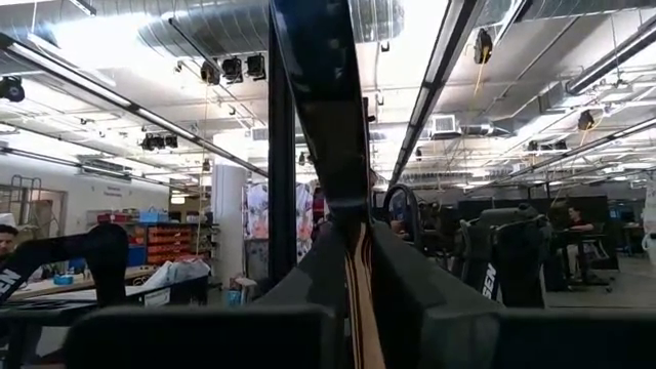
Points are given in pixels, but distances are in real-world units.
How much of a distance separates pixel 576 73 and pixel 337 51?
498.8 centimetres

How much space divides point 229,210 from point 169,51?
275.5cm

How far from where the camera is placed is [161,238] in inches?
166.12

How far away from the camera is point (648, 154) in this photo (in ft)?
16.71

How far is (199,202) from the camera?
538.3cm

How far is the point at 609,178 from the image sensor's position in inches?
209.92

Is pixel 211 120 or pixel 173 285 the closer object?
pixel 173 285

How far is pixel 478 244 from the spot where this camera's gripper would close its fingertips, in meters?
0.30

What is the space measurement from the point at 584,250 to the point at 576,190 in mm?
996

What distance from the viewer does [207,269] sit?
2011mm

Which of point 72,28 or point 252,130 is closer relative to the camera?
point 72,28

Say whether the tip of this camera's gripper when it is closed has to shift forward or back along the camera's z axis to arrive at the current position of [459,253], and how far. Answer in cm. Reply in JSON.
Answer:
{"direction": "forward", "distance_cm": 27.2}

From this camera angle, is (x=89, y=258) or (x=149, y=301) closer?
(x=89, y=258)

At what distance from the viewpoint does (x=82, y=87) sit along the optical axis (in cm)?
350.9

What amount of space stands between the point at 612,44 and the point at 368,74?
2471 mm

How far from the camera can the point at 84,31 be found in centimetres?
255.7

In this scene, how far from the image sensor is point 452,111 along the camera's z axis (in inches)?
197.75

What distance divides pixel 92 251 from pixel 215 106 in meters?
4.26

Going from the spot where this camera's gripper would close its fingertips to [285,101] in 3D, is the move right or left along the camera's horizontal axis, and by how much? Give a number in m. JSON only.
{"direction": "left", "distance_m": 0.075}

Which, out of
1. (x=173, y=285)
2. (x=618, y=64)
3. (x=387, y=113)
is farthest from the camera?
(x=387, y=113)

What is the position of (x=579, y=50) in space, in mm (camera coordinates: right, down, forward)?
(2670, -1386, 3474)

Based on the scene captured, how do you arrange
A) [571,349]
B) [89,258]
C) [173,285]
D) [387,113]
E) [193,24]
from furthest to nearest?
[387,113] > [193,24] > [173,285] > [89,258] > [571,349]

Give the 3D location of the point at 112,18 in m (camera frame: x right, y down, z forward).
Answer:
(-1.554, -1.185, 2.392)

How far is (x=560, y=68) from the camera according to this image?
380.4 centimetres

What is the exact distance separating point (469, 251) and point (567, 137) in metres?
6.12

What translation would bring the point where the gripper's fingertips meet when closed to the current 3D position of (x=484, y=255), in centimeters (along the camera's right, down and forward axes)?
(15.7, 5.9, 24.3)

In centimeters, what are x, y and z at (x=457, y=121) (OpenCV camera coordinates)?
(203.7, -94.5, 515.1)
